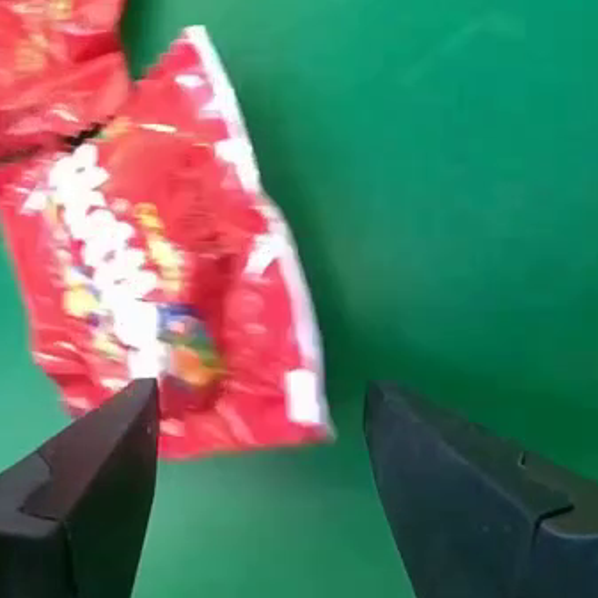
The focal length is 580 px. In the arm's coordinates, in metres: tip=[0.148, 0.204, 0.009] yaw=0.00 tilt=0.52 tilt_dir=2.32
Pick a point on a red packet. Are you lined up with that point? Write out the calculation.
Red packet: at (151, 247)
Where the gripper would land: (270, 406)
Gap right in the image ≈ -0.025 m
Gap up in the image ≈ 0.032 m
Image right, in the arm's axes = (cos(yaw), sin(yaw)) = (cos(0.00), sin(0.00)) = (1.000, 0.000)
Image up, in the arm's axes = (-sin(yaw), cos(yaw)) = (0.000, 1.000)
Move = gap right × image right + gap up × image up = -0.025 × (1.000, 0.000) + 0.032 × (0.000, 1.000) = (-0.025, 0.032) m
Goal = tip + move = (0.148, 0.204) + (-0.025, 0.032) = (0.123, 0.236) m
Distance to move = √((-0.025)² + 0.032²) = 0.041 m
Lined up (within 0.02 m)? 0.041 ≥ 0.02, so no
